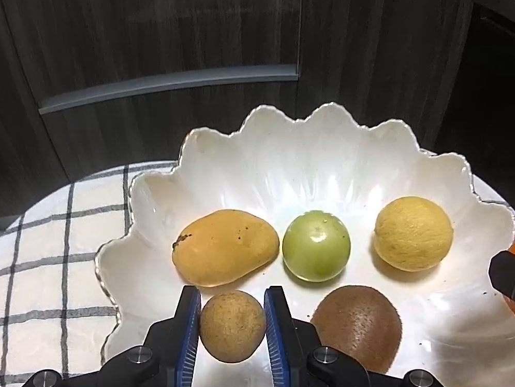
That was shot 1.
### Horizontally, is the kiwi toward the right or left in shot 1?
right

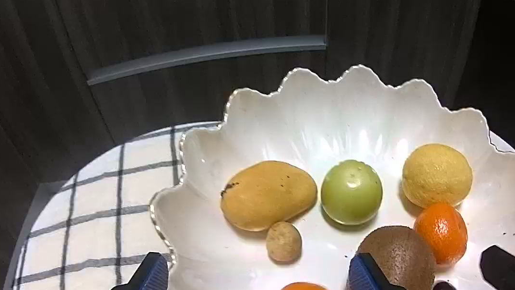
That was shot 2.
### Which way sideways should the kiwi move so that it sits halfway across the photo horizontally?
left

